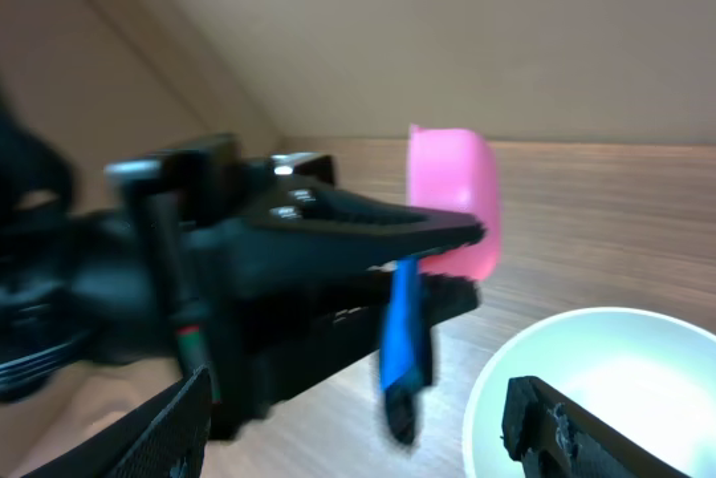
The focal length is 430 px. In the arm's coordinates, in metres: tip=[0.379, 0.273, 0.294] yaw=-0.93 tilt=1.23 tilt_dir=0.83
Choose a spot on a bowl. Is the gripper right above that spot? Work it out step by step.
Bowl: at (658, 377)
Where the gripper would land: (393, 418)
Offset right in the image ≈ 0.086 m
Offset up in the image ≈ 0.087 m
Image right, in the arm's axes = (cos(yaw), sin(yaw)) = (cos(-0.93), sin(-0.93)) = (0.598, -0.802)
Image up, in the arm's axes = (-sin(yaw), cos(yaw)) = (0.802, 0.598)
Move = offset right × image right + offset up × image up = 0.086 × (0.598, -0.802) + 0.087 × (0.802, 0.598) = (0.121, -0.017) m
New position = tip + move = (0.379, 0.273) + (0.121, -0.017) = (0.500, 0.256) m
Length of the move = √(0.121² + (-0.017)²) = 0.122 m
Lined up (within 0.02 m)? 0.122 ≥ 0.02, so no
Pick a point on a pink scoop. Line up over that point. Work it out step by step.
Pink scoop: at (452, 171)
Where the gripper would land: (393, 418)
Offset right in the image ≈ 0.026 m
Offset up in the image ≈ 0.089 m
Image right, in the arm's axes = (cos(yaw), sin(yaw)) = (cos(-0.93), sin(-0.93)) = (0.598, -0.802)
Image up, in the arm's axes = (-sin(yaw), cos(yaw)) = (0.802, 0.598)
Move = offset right × image right + offset up × image up = 0.026 × (0.598, -0.802) + 0.089 × (0.802, 0.598) = (0.087, 0.032) m
New position = tip + move = (0.379, 0.273) + (0.087, 0.032) = (0.466, 0.305) m
Length of the move = √(0.087² + 0.032²) = 0.093 m
Lined up to begin with (within 0.02 m)? 0.093 ≥ 0.02, so no
